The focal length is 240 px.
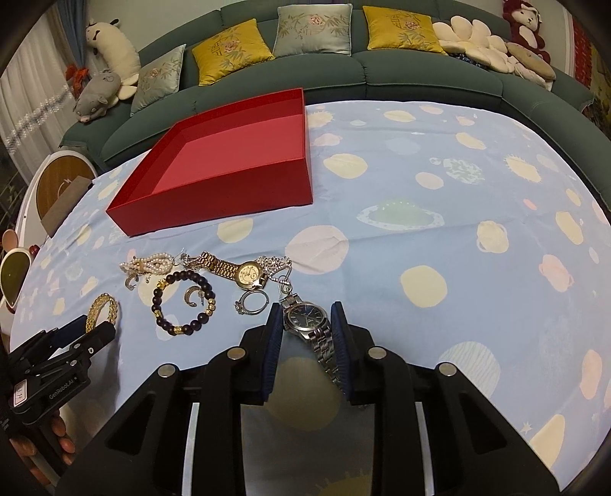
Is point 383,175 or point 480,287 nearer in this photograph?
point 480,287

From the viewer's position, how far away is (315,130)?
0.988 feet

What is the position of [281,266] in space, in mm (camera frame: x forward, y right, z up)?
(175, -18, -14)

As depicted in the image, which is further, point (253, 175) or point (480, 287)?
point (253, 175)

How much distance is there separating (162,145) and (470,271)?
43.2 cm

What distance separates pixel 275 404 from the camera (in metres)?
0.115

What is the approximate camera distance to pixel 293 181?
19.0cm

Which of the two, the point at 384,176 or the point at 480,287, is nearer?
the point at 480,287

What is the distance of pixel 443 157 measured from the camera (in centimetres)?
22.8

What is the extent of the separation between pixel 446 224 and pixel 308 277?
4.83 inches

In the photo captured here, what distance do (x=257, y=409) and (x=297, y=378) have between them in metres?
0.032

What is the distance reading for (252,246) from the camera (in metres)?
0.191

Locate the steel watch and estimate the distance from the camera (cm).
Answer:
(306, 319), 11.8 cm

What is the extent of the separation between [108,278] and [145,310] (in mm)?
97

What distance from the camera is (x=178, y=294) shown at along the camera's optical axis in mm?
174

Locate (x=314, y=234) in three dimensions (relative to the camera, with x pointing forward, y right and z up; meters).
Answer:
(0.188, 0.007, 0.010)

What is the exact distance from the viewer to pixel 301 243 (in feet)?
0.605

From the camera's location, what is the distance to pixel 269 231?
0.198m
